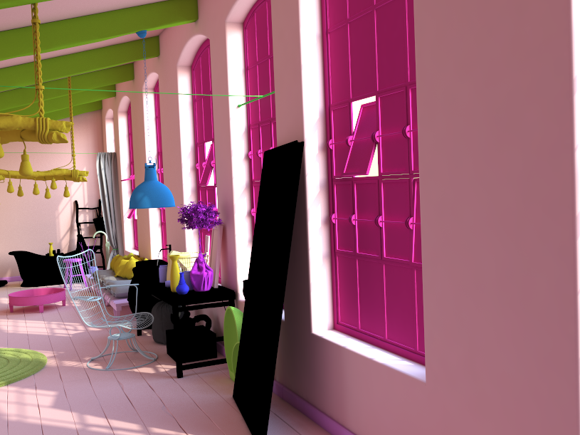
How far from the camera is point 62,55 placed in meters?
8.62

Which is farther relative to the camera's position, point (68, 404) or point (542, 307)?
point (68, 404)

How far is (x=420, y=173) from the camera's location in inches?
140

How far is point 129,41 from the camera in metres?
9.00

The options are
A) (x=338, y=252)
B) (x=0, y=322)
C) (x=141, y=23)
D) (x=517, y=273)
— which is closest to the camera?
(x=517, y=273)

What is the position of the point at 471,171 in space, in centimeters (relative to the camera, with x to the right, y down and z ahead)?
(92, -23, 316)

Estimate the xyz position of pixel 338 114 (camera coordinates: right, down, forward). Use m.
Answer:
(0.37, -0.79, 4.84)

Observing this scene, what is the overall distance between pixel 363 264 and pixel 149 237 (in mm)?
6634

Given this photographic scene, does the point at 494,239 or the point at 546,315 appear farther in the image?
the point at 494,239

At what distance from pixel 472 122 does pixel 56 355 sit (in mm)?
6046

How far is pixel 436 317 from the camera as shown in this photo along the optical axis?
350cm

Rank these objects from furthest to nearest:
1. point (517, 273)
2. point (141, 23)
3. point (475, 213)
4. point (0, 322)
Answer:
point (0, 322), point (141, 23), point (475, 213), point (517, 273)

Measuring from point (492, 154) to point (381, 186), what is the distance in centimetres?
136

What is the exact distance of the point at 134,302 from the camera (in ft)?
28.0

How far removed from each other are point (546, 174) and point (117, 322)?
5615 mm

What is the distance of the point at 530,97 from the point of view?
278cm

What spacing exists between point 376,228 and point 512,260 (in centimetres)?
156

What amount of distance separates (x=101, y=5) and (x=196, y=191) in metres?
2.77

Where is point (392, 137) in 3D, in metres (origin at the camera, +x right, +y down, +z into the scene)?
(0.68, -0.54, 4.18)

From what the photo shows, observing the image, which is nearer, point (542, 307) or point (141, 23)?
point (542, 307)

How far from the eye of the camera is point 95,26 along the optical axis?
687 centimetres

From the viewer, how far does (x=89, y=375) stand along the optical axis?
659 centimetres

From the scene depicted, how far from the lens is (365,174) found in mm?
4334
